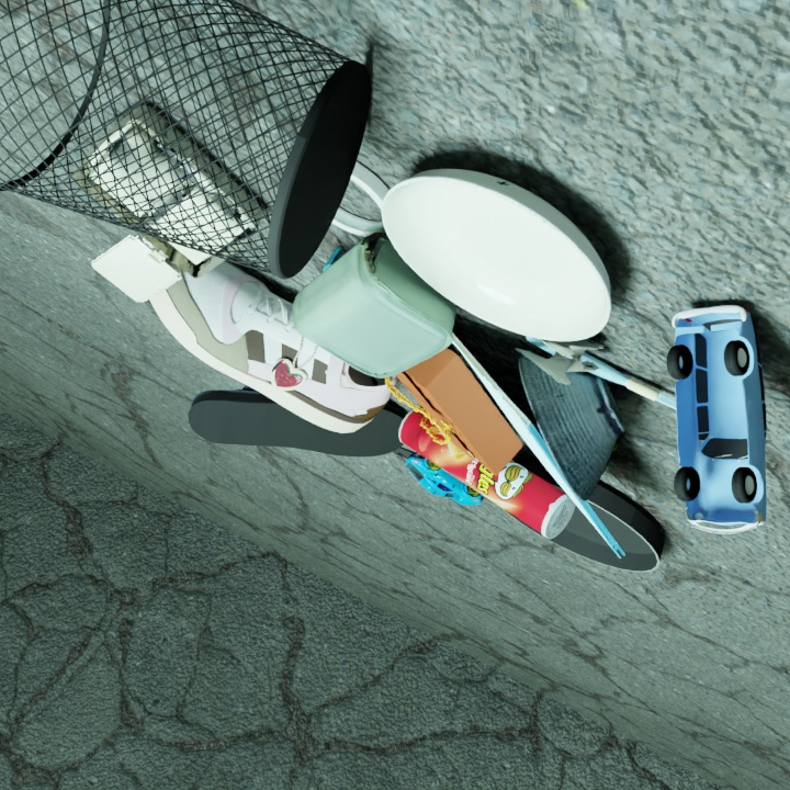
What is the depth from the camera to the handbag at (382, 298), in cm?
84.5
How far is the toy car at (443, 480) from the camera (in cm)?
121.6
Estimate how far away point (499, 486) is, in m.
1.085
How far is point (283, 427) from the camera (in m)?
1.194
